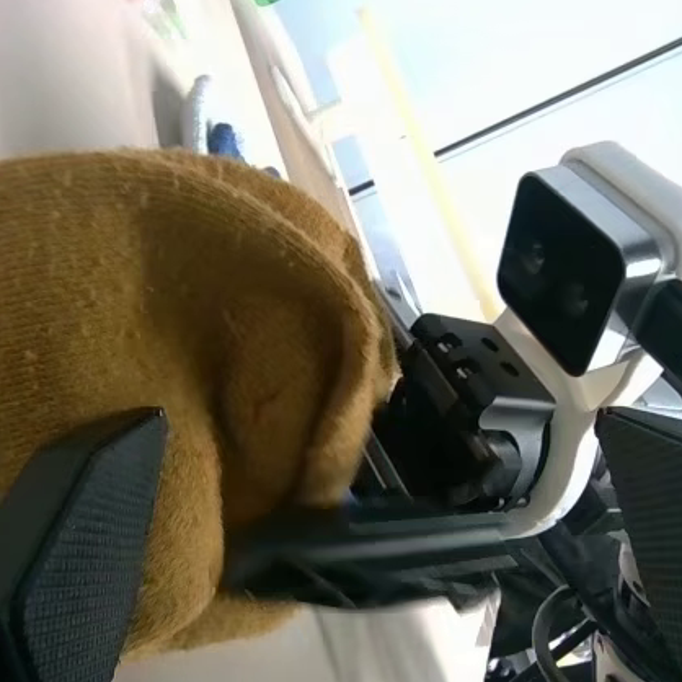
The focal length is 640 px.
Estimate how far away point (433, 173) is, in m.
0.50
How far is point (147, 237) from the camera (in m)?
0.10
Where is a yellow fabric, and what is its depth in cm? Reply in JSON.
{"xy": [180, 281], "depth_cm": 10.7}
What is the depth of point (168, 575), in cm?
10.1
